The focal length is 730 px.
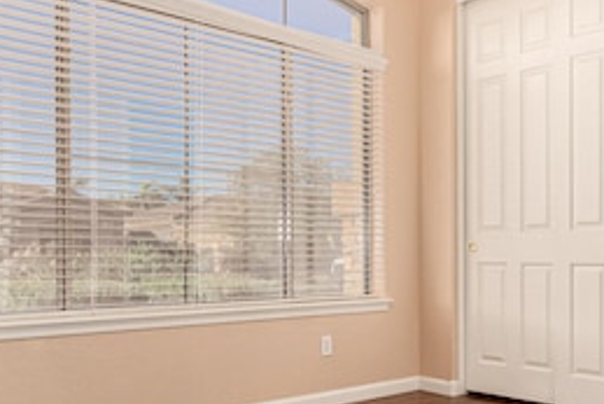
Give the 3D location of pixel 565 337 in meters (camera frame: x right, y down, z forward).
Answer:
(1.53, 0.78, 4.02)

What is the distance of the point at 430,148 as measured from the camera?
4.91 meters

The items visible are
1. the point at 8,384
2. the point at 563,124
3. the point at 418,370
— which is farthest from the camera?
the point at 418,370

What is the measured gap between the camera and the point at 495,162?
14.8ft

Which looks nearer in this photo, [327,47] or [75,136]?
[75,136]

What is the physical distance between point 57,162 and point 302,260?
149cm

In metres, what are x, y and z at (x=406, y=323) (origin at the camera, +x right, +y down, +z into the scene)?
(0.72, 0.82, 4.84)

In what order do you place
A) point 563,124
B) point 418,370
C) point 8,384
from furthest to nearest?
1. point 418,370
2. point 563,124
3. point 8,384

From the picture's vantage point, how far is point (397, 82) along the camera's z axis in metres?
4.91

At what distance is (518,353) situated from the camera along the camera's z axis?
4.32 meters

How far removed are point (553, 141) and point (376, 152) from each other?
1171mm

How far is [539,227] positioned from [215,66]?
2061 millimetres

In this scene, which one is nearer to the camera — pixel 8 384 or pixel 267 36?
pixel 8 384

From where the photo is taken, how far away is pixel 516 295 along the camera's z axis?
4352mm

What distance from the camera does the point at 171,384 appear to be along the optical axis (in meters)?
3.81

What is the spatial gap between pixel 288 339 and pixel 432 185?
1.46m

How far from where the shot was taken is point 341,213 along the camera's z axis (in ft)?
15.3

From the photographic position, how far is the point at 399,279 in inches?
190

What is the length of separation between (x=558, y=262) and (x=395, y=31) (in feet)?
6.25

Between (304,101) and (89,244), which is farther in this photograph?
(304,101)

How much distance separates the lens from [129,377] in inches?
145

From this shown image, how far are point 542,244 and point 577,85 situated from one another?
94cm

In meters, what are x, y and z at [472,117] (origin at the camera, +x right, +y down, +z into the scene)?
(1.12, -0.54, 4.70)
